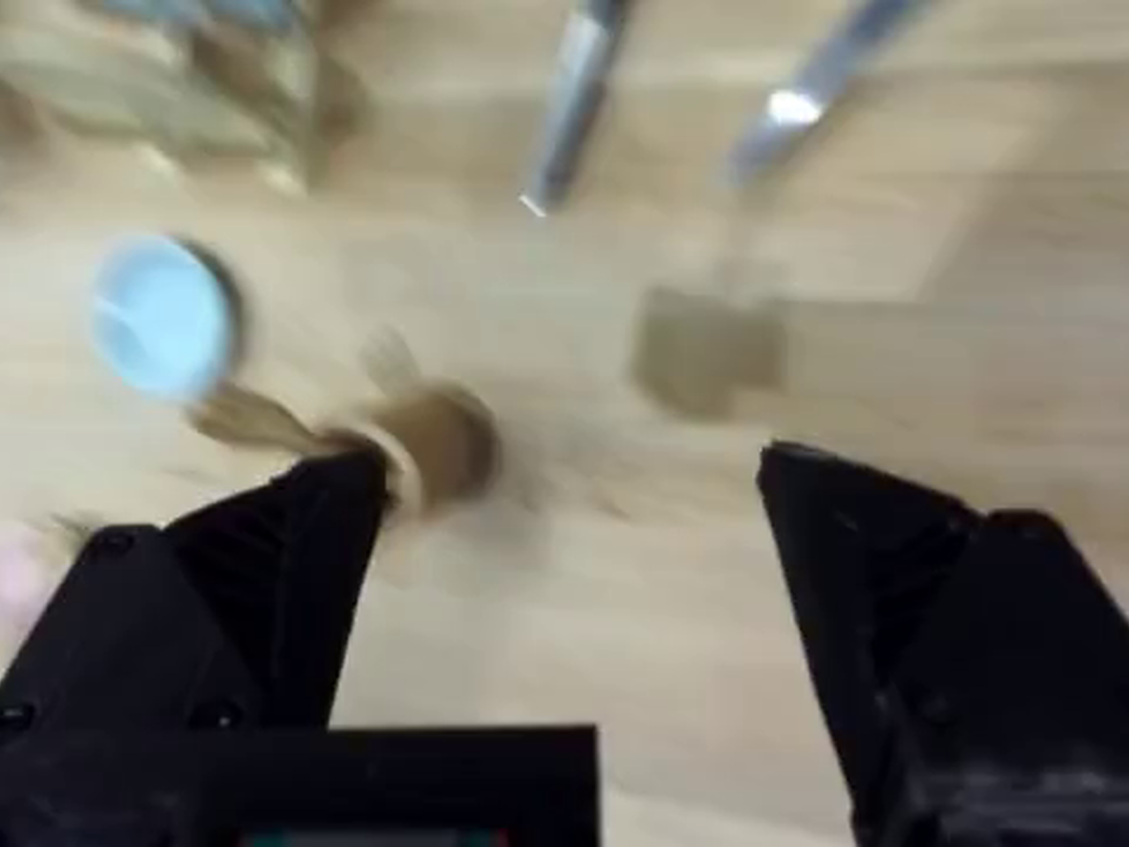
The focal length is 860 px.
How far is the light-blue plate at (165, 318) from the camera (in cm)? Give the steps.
True size ≈ 7.9 cm
Edges: (164, 238), (164, 398)
Size in the image = 398 − 238 = 160 px
Distance from the camera = focal length × true size / size in the image = 860 × 7.9 / 160 = 42.5 cm
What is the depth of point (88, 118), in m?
0.361
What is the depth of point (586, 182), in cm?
35.3
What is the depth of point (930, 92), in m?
0.307
